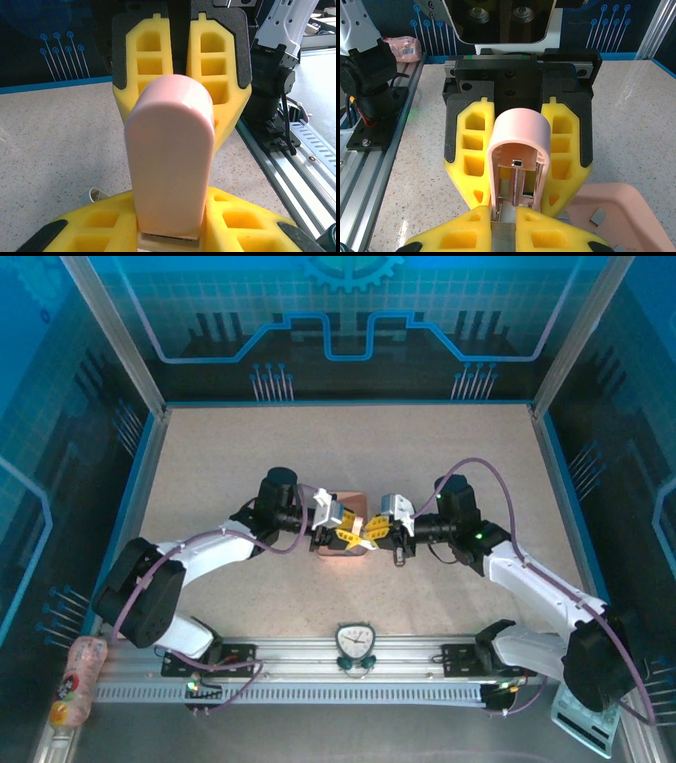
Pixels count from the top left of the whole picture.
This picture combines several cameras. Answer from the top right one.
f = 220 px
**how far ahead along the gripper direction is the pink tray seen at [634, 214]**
6 in.

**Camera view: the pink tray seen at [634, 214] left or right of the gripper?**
Right.

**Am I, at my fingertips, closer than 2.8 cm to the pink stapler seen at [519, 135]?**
Nope.

